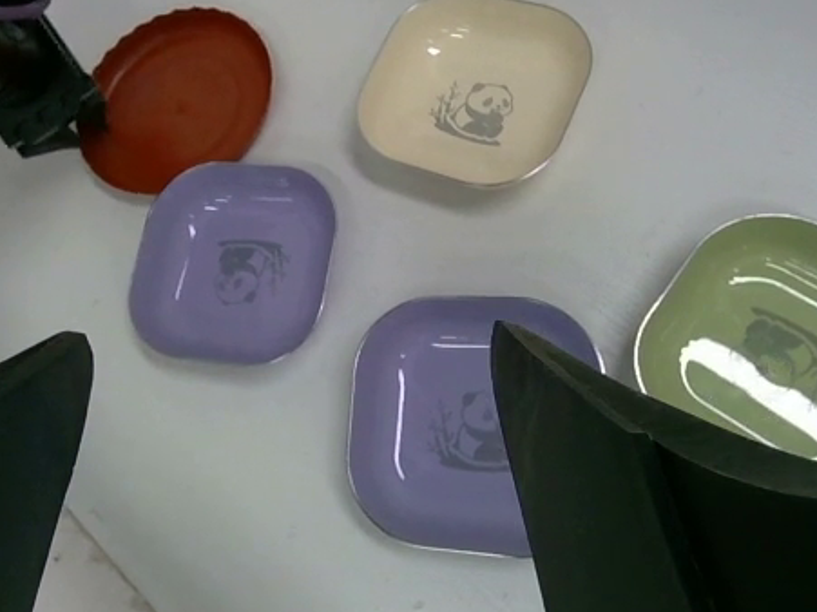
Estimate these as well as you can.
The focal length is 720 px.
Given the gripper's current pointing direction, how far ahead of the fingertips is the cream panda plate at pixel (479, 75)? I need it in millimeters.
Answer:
About 349 mm
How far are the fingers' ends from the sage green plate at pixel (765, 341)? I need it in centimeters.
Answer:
About 36.7 cm
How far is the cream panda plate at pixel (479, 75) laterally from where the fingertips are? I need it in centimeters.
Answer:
12.6 cm right
